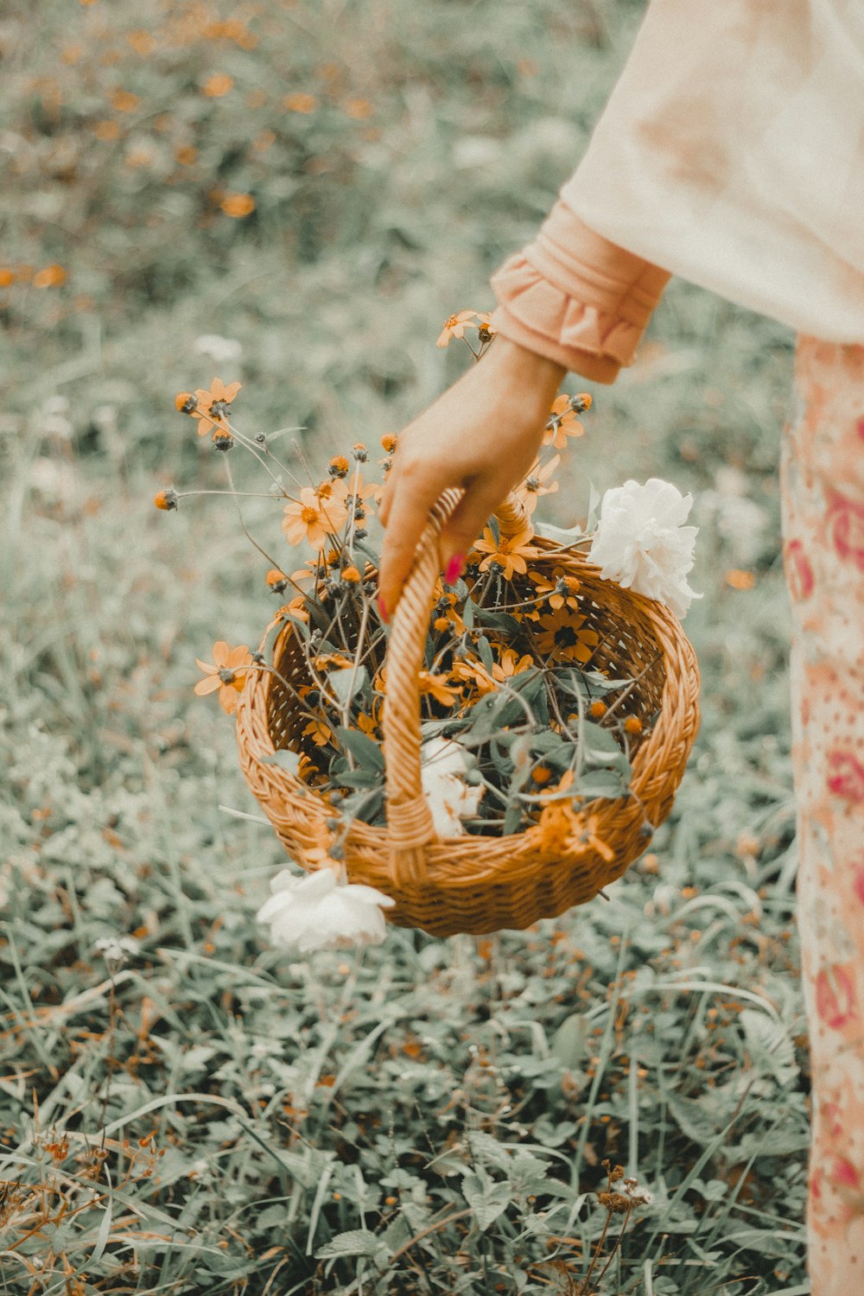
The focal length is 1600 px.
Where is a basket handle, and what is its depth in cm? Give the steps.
Position in the image: (407, 691)
Edges: (396, 881), (449, 489)
Size in the image = sqrt((449 - 396)**2 + (881 - 489)**2) = 396 px
Physical size ~ 22.0 cm
Depth = focal length * physical size / size in the image = 1600 * 22.0 / 396 = 88.9 cm
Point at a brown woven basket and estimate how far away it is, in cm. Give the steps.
Position in the image: (474, 860)
Edges: (276, 829), (695, 689)
Size in the image = sqrt((695 - 276)**2 + (829 - 689)**2) = 442 px
Physical size ~ 25.9 cm
Depth = focal length * physical size / size in the image = 1600 * 25.9 / 442 = 93.8 cm
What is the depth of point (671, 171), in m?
0.82
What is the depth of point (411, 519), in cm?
90.6
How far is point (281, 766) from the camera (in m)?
0.97
